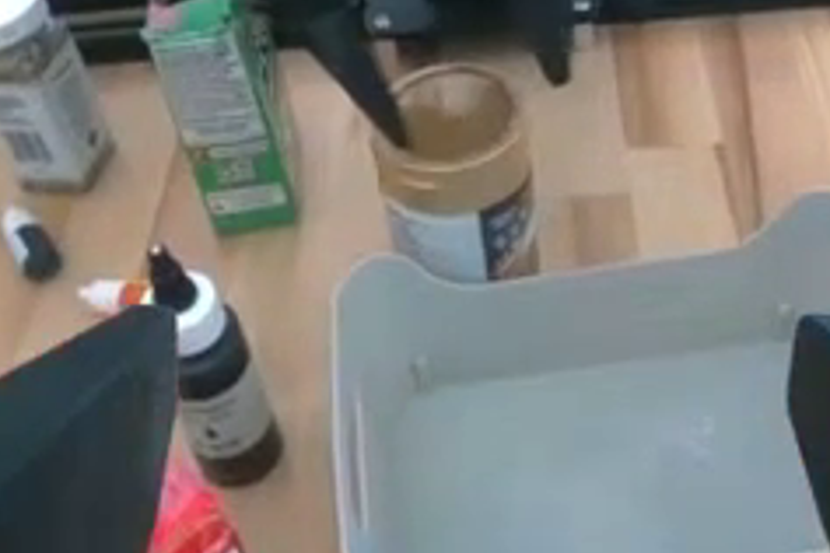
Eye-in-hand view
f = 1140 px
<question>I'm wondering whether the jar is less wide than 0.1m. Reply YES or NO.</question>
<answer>YES.</answer>
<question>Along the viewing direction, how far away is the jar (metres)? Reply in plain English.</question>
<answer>Looking through the camera, the jar is about 0.406m away.</answer>
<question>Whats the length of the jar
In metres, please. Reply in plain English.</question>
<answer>The span of the jar along its longest direction is 0.083m.</answer>
